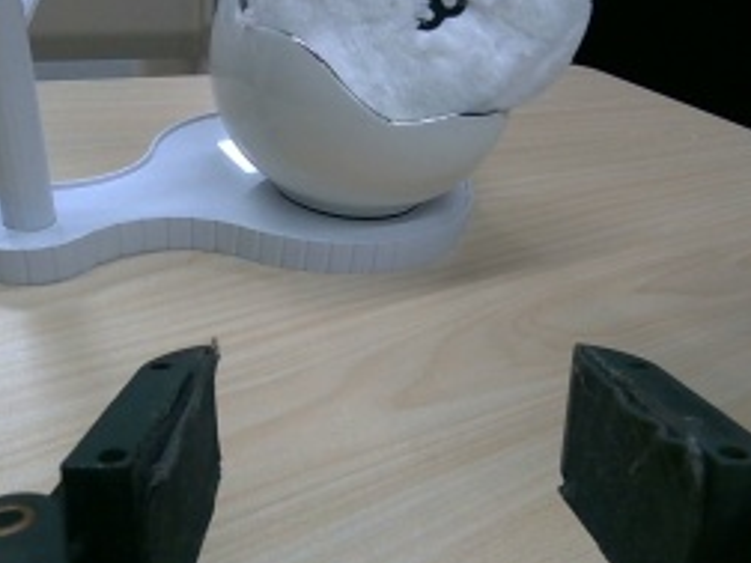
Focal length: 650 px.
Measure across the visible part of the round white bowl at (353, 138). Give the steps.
Physical span ≈ 10.9 cm
Opposite edges: (216, 93), (461, 178)
Span in the image = √((461 - 216)² + (178 - 93)²) = 259 px
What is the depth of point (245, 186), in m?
0.307
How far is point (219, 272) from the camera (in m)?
0.269
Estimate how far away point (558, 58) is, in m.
0.262
